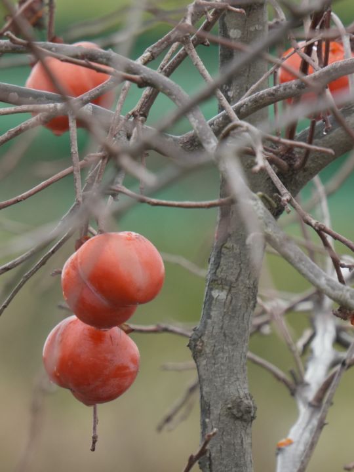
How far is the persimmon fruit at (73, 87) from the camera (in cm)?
566.6
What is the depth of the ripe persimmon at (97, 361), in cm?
546.6
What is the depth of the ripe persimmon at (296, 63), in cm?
559.0
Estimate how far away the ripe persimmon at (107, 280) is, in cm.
541.2
